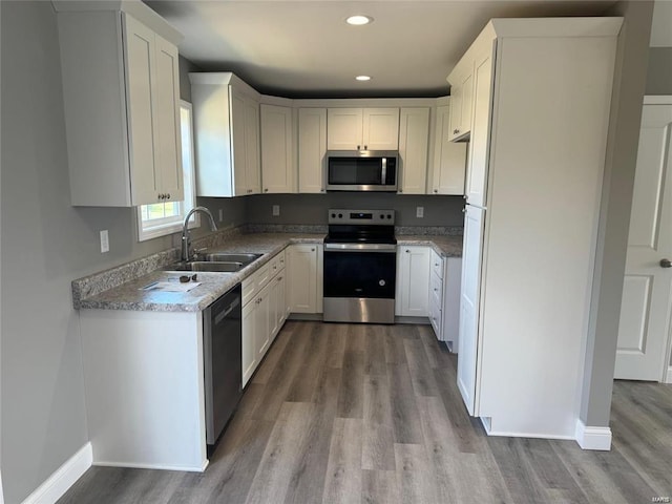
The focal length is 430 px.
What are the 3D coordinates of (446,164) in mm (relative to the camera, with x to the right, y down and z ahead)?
(1168, -924, 4488)

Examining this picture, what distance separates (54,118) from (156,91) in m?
0.53

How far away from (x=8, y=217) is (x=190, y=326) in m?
0.87

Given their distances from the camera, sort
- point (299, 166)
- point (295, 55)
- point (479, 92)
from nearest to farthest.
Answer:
point (479, 92) → point (295, 55) → point (299, 166)

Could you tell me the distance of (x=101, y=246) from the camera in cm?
230

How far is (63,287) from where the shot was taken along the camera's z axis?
2.02 meters

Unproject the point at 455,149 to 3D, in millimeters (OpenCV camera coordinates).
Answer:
(1239, -1064, 4426)

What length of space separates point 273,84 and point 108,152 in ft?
8.52

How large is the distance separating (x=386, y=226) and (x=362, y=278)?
820 millimetres

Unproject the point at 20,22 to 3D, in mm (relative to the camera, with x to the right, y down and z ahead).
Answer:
(-1289, -937, 1739)

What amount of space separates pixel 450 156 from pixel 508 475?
3138 mm

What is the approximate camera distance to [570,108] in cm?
226

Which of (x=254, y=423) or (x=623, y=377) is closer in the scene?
(x=254, y=423)

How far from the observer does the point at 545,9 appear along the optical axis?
236cm

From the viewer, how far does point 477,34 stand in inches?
109

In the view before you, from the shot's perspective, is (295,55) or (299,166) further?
(299,166)

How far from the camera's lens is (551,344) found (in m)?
2.46

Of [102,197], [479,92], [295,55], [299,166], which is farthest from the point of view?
[299,166]

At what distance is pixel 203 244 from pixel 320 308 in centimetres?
151

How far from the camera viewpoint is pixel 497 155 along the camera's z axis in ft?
7.62

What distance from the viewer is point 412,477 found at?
7.14ft

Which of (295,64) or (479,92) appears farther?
(295,64)

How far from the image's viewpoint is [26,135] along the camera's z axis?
178 cm
